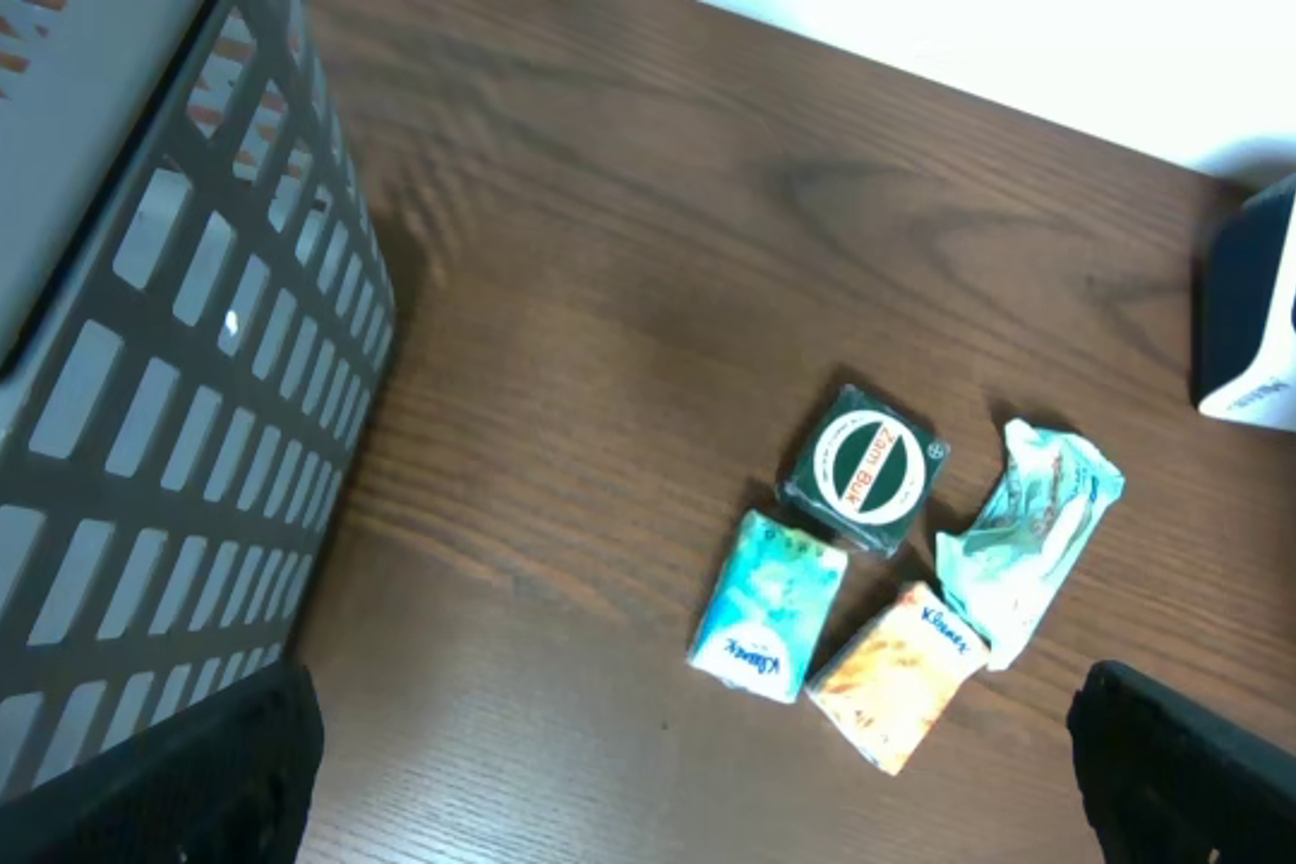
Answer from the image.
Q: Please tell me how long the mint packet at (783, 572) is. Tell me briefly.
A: 0.07 m.
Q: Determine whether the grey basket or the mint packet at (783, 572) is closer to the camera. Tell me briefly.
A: The grey basket, it seems.
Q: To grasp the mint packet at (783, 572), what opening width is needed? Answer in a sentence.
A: I'd put it at 0.05 m.
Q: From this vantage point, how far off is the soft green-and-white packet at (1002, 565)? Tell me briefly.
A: Looks like 0.36 m.
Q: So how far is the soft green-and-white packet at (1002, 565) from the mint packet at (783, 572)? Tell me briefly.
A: About 0.10 m apart.
